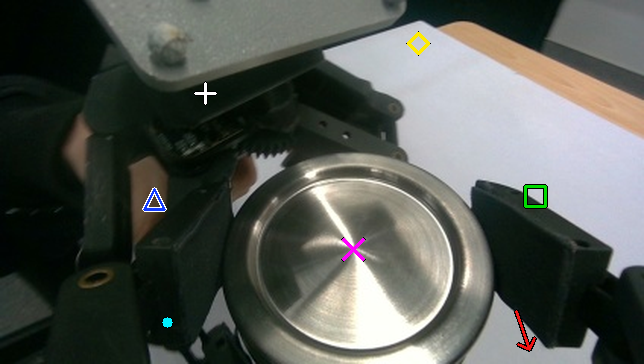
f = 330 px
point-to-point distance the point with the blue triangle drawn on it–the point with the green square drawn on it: 30.1 cm
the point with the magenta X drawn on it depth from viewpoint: 7.8 cm
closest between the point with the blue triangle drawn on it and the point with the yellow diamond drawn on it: the point with the blue triangle drawn on it
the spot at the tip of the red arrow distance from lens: 20.9 cm
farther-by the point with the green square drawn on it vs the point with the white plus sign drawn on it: 20.6 cm
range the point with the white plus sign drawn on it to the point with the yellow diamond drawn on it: 46.6 cm
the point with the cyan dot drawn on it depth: 6.5 cm
